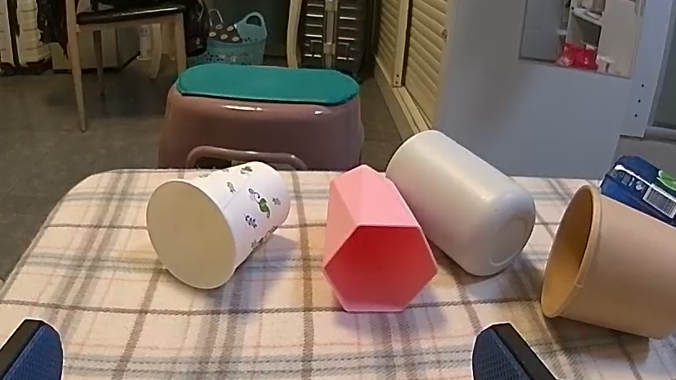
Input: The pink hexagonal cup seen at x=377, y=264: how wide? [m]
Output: approximately 0.06 metres
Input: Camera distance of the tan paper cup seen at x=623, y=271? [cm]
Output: approximately 23 centimetres
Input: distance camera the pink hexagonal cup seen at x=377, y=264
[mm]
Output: approximately 284 millimetres
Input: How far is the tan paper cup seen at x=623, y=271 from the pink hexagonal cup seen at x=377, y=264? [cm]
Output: approximately 15 centimetres
